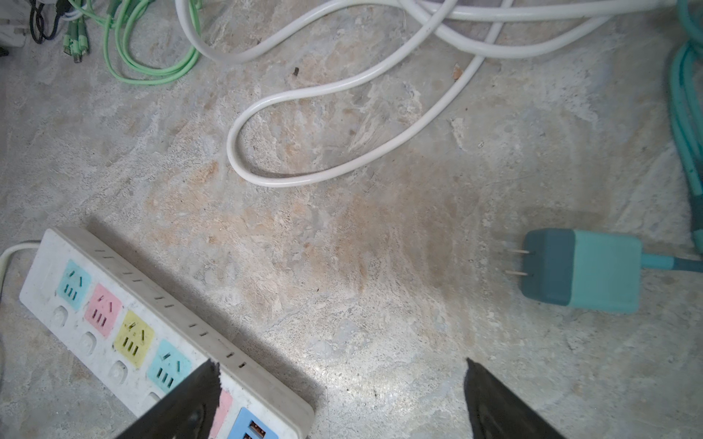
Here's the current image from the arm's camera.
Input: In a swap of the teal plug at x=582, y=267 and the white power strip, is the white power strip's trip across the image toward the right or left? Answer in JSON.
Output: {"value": "right"}
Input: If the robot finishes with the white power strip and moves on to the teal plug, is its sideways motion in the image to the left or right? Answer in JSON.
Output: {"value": "right"}
